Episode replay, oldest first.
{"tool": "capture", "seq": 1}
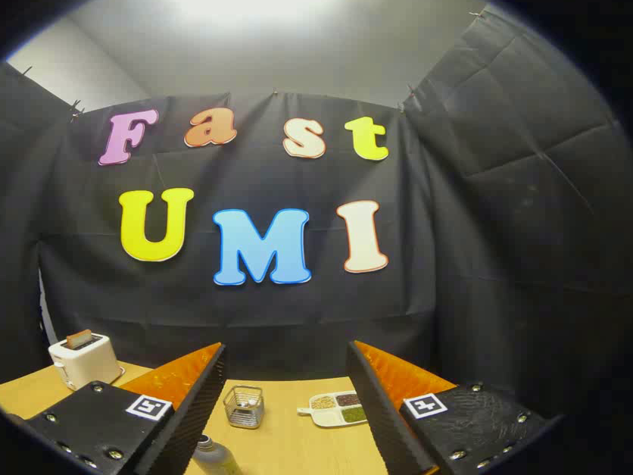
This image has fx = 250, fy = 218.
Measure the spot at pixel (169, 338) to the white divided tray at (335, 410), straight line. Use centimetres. 61.9 centimeters
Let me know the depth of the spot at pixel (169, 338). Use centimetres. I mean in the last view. 68.2 centimeters
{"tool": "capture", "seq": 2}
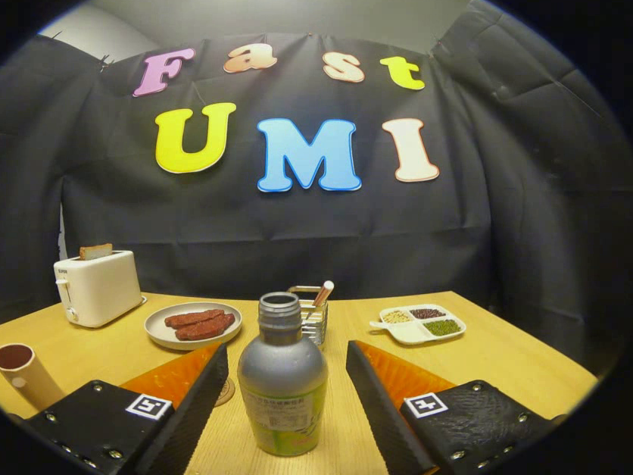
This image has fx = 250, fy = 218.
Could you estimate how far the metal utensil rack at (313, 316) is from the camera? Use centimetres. 35.6 centimeters
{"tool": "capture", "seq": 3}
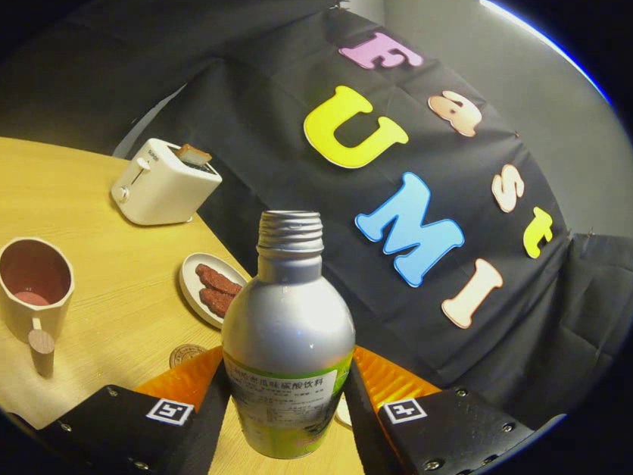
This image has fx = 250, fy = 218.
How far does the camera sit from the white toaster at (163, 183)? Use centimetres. 38.5 centimeters
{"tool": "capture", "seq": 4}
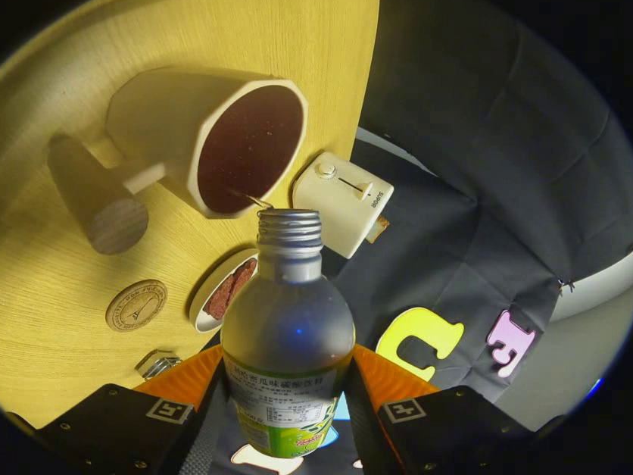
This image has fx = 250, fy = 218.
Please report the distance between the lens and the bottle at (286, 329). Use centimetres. 8.7 centimeters
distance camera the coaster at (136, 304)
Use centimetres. 20.7 centimeters
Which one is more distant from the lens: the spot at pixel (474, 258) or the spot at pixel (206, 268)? the spot at pixel (474, 258)
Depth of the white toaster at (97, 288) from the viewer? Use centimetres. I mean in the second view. 34.7 centimeters
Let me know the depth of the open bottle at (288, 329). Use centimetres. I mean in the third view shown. 8.6 centimeters
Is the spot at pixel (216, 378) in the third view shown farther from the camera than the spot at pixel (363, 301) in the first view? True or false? false
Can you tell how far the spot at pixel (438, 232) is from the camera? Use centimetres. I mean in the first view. 84.3 centimeters
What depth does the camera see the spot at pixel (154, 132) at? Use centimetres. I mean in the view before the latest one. 72.7 centimeters
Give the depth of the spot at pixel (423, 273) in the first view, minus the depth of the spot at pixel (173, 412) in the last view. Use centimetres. 78.1 centimeters
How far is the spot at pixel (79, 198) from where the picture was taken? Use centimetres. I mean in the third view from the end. 65.6 centimeters
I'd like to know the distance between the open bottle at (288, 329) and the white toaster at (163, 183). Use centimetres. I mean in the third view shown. 43.0 centimeters
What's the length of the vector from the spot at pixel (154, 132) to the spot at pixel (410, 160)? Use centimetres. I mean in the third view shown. 93.6 centimeters
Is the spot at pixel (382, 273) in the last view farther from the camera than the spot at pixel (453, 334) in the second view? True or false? true
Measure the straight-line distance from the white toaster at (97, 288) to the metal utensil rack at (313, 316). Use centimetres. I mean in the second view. 43.9 centimeters
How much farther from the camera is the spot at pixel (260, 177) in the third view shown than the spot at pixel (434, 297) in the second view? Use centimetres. 13.5 centimeters
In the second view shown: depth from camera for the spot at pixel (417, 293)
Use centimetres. 74.9 centimeters
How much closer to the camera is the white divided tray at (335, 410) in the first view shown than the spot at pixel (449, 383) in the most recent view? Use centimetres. 27.1 centimeters
